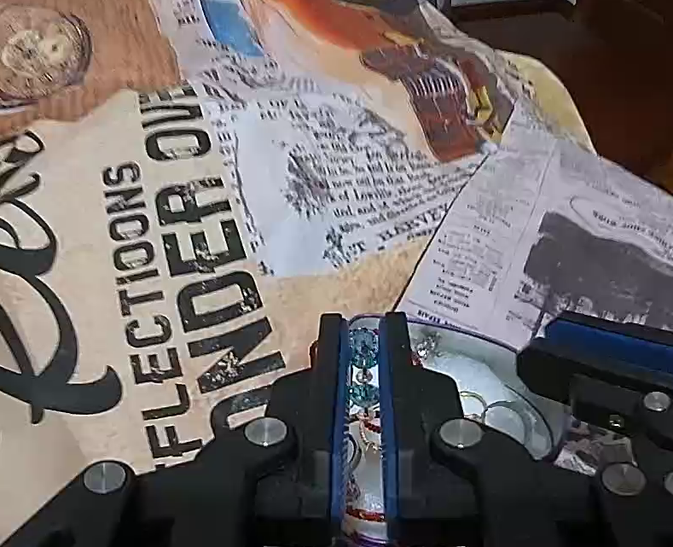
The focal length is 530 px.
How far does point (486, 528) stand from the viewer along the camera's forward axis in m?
0.063

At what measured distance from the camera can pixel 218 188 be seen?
0.295 meters

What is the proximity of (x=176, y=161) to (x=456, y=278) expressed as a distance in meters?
0.177

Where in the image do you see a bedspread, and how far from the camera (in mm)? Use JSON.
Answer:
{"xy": [128, 194], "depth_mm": 283}

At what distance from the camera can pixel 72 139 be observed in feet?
1.017

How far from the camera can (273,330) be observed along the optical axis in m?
0.248

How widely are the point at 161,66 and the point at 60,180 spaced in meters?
0.230

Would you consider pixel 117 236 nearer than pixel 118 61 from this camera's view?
Yes

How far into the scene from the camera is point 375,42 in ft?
1.832

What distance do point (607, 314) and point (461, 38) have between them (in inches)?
17.19

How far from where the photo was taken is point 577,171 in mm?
339

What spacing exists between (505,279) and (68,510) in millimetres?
244

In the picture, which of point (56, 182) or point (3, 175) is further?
point (3, 175)

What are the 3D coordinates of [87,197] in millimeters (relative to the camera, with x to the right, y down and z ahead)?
(-145, -40, 277)

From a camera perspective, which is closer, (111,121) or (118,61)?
(111,121)

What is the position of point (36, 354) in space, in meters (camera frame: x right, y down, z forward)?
(-0.145, 0.044, 0.223)

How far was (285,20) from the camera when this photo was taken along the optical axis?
0.560m

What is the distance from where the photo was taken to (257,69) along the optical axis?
0.509 meters
